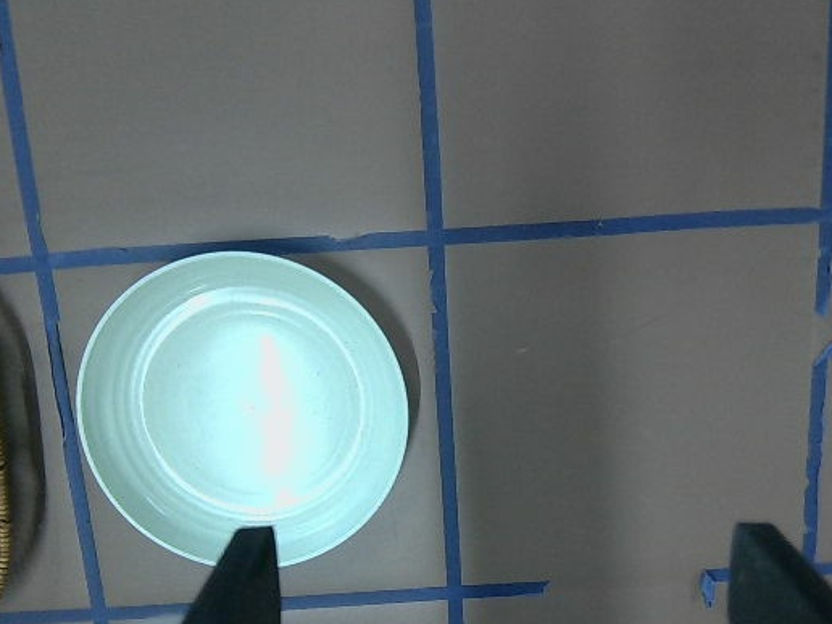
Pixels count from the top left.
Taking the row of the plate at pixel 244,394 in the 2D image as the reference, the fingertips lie below it.
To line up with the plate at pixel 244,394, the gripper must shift left.
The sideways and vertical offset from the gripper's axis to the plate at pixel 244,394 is 145 millimetres to the left and 44 millimetres down.
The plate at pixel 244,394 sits 467 millimetres from the camera.
